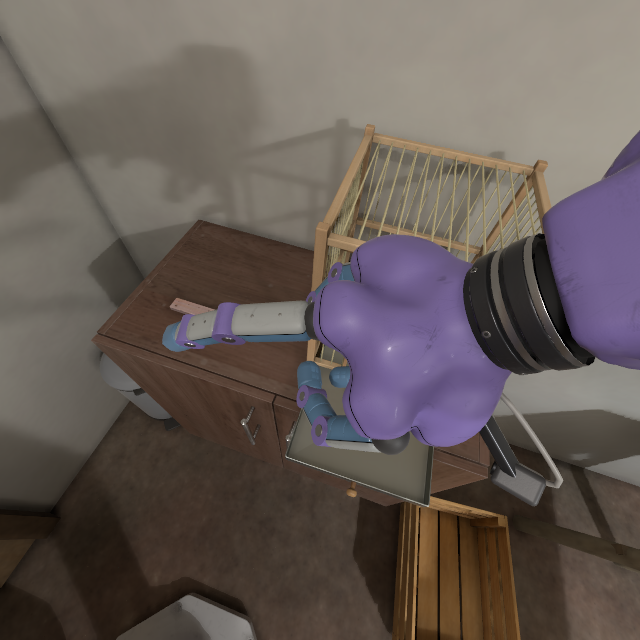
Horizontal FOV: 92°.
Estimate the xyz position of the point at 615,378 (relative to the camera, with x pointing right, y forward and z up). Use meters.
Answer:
(0.810, 0.834, -0.160)

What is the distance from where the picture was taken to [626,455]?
3.691ft

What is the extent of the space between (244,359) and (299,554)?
2.902 feet

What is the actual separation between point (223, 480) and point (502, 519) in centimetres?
99.7

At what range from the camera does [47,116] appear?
2.419 ft

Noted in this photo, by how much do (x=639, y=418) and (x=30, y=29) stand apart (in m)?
1.803

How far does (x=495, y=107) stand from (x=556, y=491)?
1.475 metres

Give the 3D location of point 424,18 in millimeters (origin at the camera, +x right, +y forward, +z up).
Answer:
(142, 415, 411)

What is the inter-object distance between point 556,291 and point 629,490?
182.6 cm

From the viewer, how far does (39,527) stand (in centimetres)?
101.1

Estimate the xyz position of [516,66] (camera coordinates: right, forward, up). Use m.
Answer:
(0.273, 0.423, 0.353)

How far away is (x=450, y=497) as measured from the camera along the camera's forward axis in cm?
121.3

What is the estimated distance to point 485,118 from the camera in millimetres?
479

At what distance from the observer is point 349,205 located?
503 mm

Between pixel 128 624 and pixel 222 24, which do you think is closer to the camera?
pixel 222 24

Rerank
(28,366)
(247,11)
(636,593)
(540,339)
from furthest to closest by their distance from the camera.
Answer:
(636,593) > (28,366) > (247,11) > (540,339)

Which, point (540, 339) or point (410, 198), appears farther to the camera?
point (410, 198)

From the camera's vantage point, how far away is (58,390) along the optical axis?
0.986 m

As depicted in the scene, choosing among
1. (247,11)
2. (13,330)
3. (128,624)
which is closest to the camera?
(247,11)

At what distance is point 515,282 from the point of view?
0.388ft

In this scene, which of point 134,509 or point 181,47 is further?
point 134,509

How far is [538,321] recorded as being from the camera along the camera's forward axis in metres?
0.113

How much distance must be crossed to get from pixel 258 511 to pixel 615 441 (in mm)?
1309
